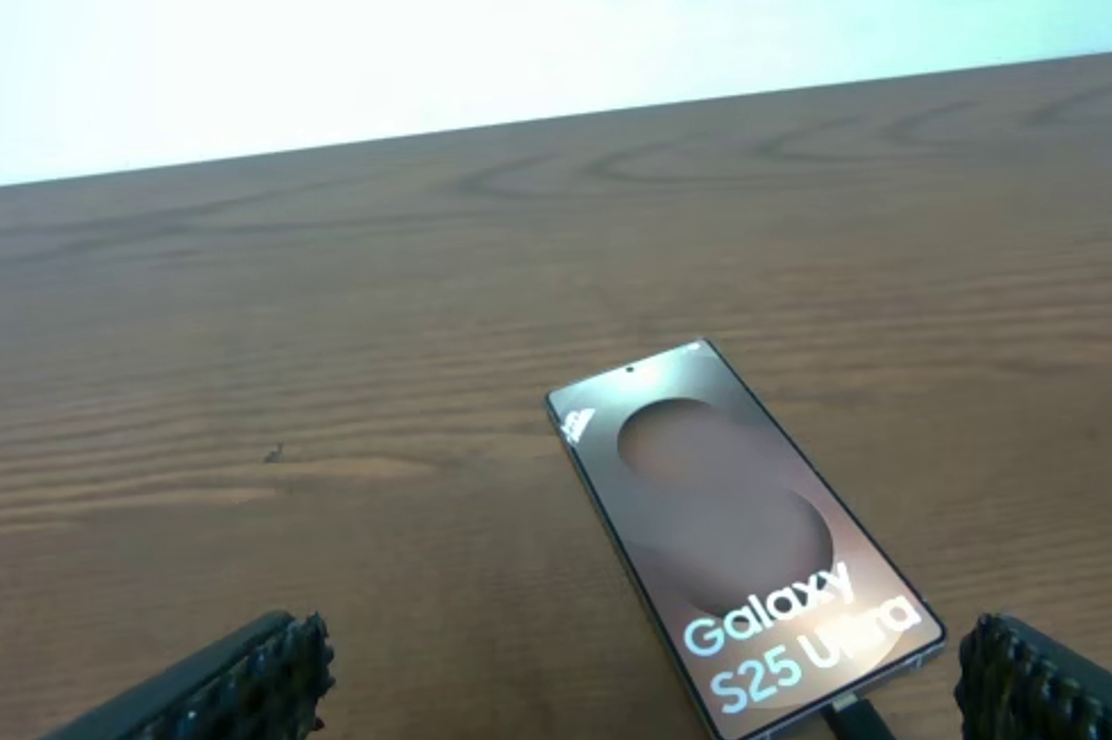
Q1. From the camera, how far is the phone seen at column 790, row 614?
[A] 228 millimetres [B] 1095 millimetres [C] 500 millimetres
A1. A

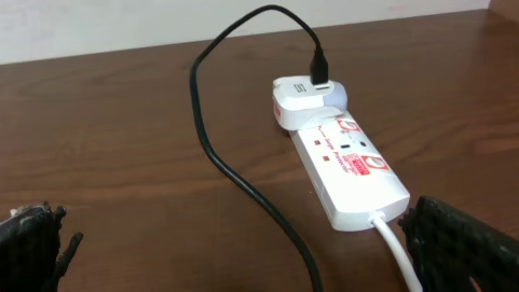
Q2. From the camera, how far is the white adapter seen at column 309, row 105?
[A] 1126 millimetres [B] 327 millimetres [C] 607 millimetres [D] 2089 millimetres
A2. B

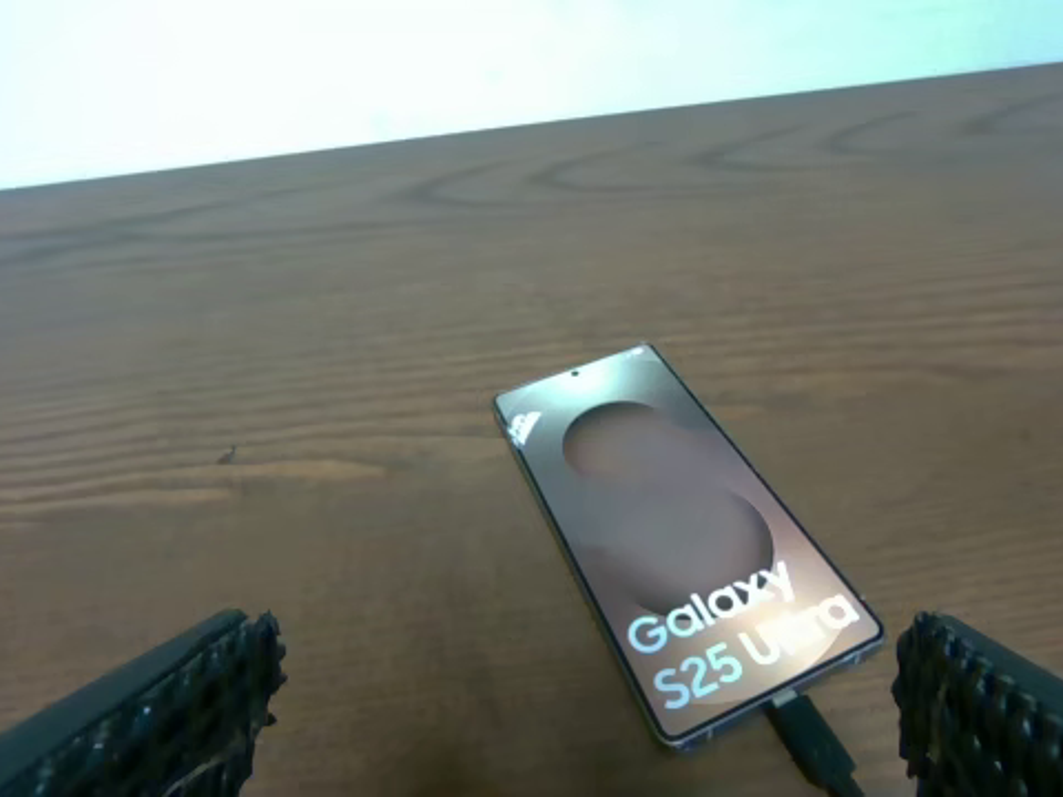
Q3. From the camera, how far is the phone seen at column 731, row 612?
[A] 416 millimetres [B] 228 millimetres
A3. B

